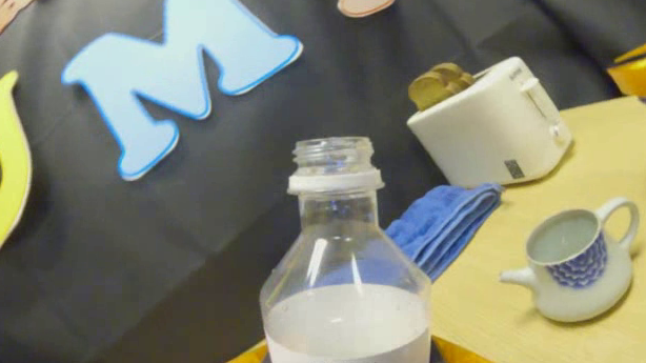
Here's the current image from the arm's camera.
1. What's the camera depth reading for the point at (370, 296) in cm?
9.8
2. In this picture, how far from the camera is the white teapot seen at (573, 260) in cm?
16.4
3. Distance of the white teapot seen at (573, 260) relative to the point at (118, 181) in cm?
57.4
4. What's the spatial distance between the point at (76, 239) and the point at (302, 80) in cm?
48.7
